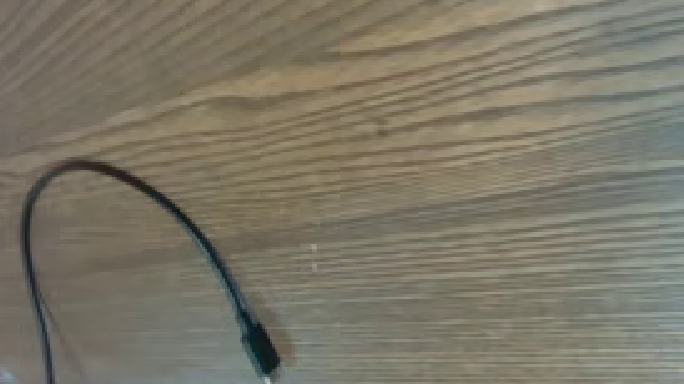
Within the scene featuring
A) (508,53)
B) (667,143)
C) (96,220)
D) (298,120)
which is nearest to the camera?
(667,143)

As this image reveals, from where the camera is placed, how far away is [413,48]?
30.3cm

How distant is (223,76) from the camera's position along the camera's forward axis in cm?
36.7

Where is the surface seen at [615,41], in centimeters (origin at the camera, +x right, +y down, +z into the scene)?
(9.0, -5.0, 25.4)

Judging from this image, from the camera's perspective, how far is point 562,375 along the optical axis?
33.2cm

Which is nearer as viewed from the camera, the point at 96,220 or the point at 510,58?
the point at 510,58

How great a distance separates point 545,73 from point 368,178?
98 millimetres

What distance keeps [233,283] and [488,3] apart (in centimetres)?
21.6

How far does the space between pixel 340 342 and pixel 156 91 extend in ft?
0.486

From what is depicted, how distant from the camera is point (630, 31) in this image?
249 millimetres

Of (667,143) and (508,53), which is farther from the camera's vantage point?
(508,53)

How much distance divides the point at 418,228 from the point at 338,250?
0.048 metres

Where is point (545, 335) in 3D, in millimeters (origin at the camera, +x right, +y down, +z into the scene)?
(84, 59, 328)

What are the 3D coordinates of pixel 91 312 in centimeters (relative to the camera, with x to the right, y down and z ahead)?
(-14.5, 7.1, 52.4)

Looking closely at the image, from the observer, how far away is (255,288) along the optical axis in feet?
1.385

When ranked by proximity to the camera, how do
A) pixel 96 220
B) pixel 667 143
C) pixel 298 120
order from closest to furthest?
pixel 667 143, pixel 298 120, pixel 96 220

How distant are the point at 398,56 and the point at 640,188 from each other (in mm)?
103

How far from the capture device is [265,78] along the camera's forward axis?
0.353 m

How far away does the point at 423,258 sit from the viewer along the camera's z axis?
1.141 ft

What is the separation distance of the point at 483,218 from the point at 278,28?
113mm

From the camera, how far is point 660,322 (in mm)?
293

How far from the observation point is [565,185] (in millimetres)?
290

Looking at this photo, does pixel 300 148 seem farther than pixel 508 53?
Yes
